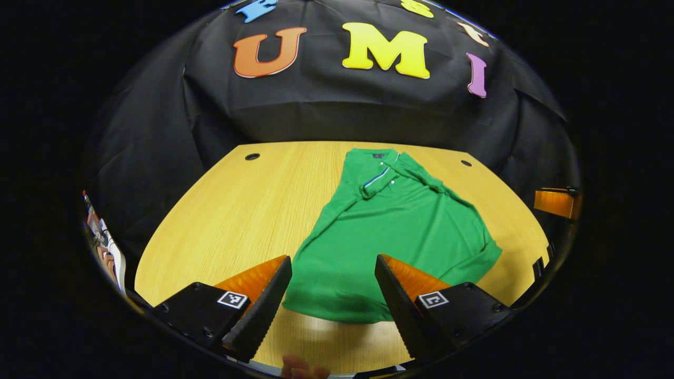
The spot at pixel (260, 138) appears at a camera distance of 24.6 in.
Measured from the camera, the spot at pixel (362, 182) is 14.5 in away.
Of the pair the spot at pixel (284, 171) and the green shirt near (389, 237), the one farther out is the spot at pixel (284, 171).
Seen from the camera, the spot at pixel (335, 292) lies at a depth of 7.0 in.
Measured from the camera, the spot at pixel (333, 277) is 7.8 in away.
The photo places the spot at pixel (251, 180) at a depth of 15.3 in.
